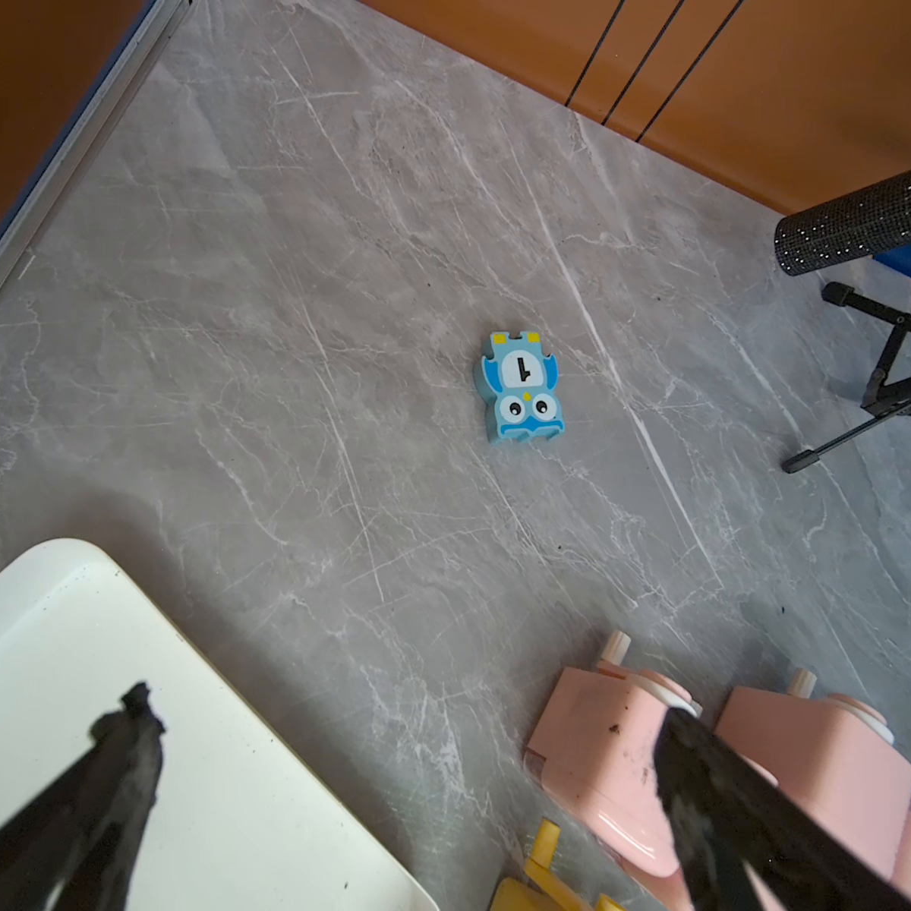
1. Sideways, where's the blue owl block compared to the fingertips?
right: 6.8 cm
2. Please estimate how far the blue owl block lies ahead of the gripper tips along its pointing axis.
26.2 cm
